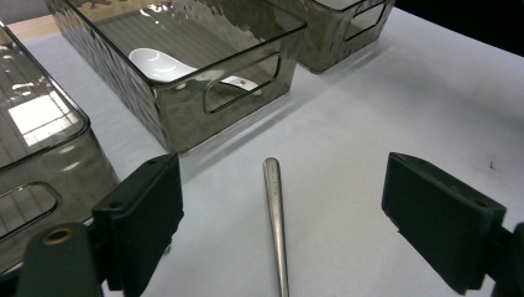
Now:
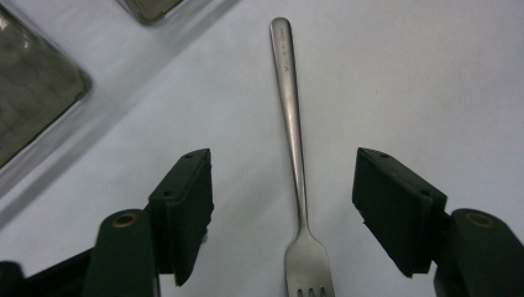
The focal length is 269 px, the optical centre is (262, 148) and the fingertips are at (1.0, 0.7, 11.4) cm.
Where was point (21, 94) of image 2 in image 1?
[83, 192]
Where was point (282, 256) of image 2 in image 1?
out of view
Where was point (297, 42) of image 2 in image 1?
[283, 174]
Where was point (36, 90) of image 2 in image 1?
[92, 191]
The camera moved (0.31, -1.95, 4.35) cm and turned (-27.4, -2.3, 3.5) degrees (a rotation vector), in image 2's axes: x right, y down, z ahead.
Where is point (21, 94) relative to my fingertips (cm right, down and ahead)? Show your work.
Same point in image 1: (83, 192)
Lens distortion: small
Without the rotation = (83, 192) rotated by (27.4, 2.3, -3.5) degrees = (93, 72)
Disparity in x = 93 - 21 = 72 px
Pixels from centre = 93 - 262 = -169 px
Depth = (focal length * move right - pixels from centre * move ahead) / disparity = (269 * 0.31 - (-169) * 4.35) / 72 = (83.39 - (-735.15)) / 72 = 818.54 / 72 = 11.4 cm
Right of the camera = (x - centre x) * depth / focal length = (21 - 262) * 11.4 / 269 = -10.2 cm
Down from the camera = (y - centre y) * depth / focal length = (94 - 148) * 11.4 / 269 = -2.3 cm
Offset = (right, down, depth) - fingertips = (-10.2, -2.3, 11.4) - (1.0, 0.7, 11.4) = (-11.2, -3.0, 0.0) cm
Is that point where the fingertips would close? no
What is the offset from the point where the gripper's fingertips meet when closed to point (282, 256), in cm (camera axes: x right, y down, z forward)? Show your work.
Same point in image 1: out of view, so can't triangulate
Depth ~ 14.3 cm
Right of the camera = (x - centre x) * depth / focal length = (282 - 262) * 14.3 / 269 = 1.1 cm
Down from the camera = (y - centre y) * depth / focal length = (256 - 148) * 14.3 / 269 = 5.7 cm
Offset = (right, down, depth) - fingertips = (1.1, 5.7, 14.3) - (1.0, 0.7, 11.4) = (0.1, 5.0, 2.9) cm
Is that point where the fingertips would close? no
